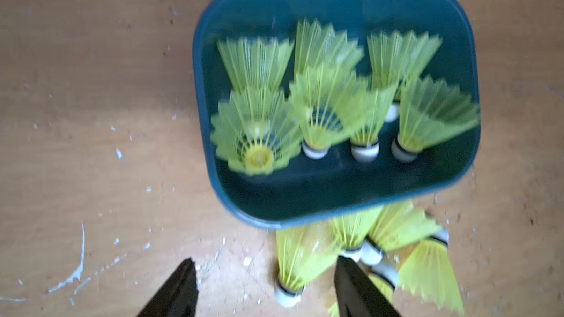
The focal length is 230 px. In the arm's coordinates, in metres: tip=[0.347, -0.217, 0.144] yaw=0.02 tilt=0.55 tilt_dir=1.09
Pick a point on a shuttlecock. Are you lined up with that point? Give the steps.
Shuttlecock: at (439, 111)
Going straight down, the gripper lands at: (232, 215)
Error right in the picture ≈ 0.196 m
Error up in the picture ≈ 0.071 m
Picture right, in the arm's axes = (cos(yaw), sin(yaw)) = (cos(0.02), sin(0.02)) = (1.000, 0.020)
Picture up, in the arm's axes = (-sin(yaw), cos(yaw)) = (-0.020, 1.000)
Move = error right × picture right + error up × picture up = 0.196 × (1.000, 0.020) + 0.071 × (-0.020, 1.000) = (0.195, 0.075) m
New position = tip + move = (0.347, -0.217) + (0.195, 0.075) = (0.542, -0.142) m
Distance to move = √(0.195² + 0.075²) = 0.209 m
Lined up (within 0.02 m)? 0.209 ≥ 0.02, so no
